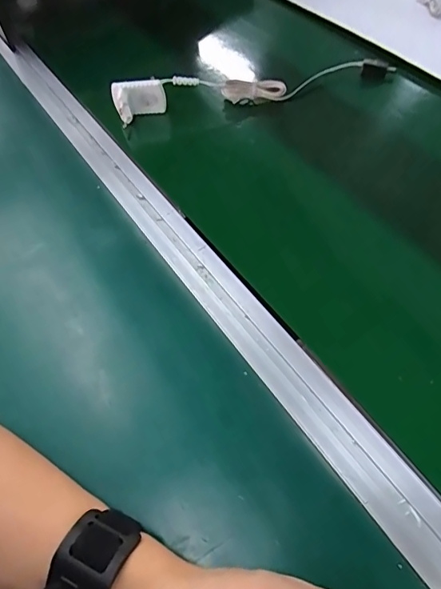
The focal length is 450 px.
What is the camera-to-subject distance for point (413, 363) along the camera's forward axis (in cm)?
94.4

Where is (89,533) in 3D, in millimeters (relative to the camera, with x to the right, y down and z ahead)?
(-69, 126, 235)

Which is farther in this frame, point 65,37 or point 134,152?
point 65,37

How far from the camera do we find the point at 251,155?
0.651 m

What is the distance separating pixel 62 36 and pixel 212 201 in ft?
1.603

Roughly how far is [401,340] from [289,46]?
2.040 feet

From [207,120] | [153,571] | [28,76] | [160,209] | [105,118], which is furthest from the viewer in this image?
[105,118]

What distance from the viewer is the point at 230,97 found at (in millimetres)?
541

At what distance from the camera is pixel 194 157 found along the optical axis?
0.603 meters

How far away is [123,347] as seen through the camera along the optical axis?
35.5 cm

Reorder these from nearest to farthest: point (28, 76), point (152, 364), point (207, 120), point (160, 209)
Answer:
1. point (152, 364)
2. point (160, 209)
3. point (207, 120)
4. point (28, 76)

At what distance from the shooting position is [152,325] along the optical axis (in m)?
0.365

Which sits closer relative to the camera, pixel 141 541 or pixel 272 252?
pixel 141 541

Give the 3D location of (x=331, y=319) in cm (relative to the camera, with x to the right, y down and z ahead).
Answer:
(23.3, 5.3, 93.3)

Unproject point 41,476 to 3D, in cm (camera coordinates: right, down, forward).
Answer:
(-10.5, 10.7, 26.2)

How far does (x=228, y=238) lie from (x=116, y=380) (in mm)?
473

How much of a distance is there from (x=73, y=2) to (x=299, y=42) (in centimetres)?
40.9

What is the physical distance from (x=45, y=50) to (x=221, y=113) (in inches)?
20.71

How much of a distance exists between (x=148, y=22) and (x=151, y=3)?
4.5 centimetres

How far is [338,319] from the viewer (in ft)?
3.061

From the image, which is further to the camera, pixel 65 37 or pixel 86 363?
pixel 65 37

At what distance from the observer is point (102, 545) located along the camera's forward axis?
9.06 inches

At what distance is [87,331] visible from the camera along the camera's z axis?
36.8 cm
